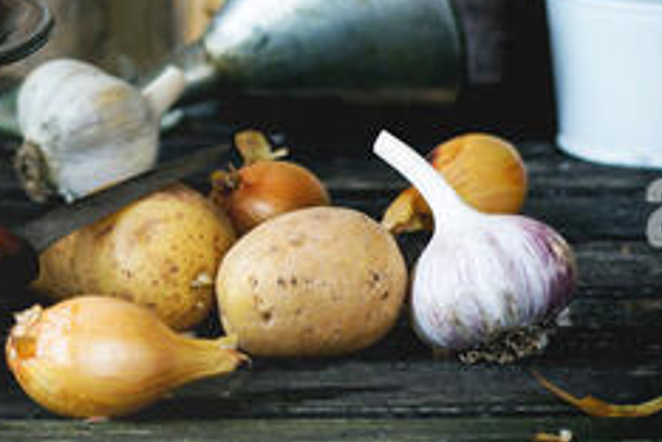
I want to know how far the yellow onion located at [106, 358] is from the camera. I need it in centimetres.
The yellow onion located at [106, 358] lies at roughly 66.6 cm from the camera.
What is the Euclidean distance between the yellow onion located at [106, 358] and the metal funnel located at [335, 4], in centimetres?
distance from the yellow onion located at [106, 358] to the metal funnel located at [335, 4] is roughly 27.8 cm
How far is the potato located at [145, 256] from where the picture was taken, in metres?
The distance from the camera to the potato located at [145, 256] is 0.721 m.
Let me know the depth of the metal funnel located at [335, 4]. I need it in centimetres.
Seen from the camera, the metal funnel located at [335, 4] lies at a depth of 91.9 cm.
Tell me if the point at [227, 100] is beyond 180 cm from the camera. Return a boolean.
false
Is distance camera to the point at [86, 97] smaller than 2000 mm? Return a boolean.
true
